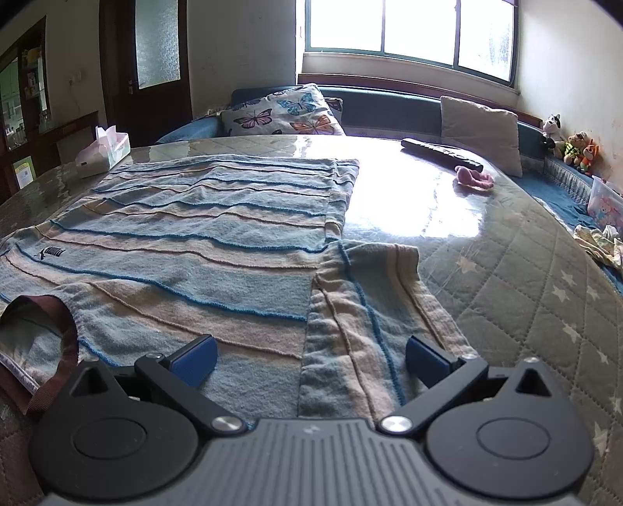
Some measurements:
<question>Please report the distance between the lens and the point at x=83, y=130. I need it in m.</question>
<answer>1.72</answer>
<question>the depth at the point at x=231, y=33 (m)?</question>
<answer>1.43</answer>
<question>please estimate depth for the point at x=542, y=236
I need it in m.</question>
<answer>0.27</answer>
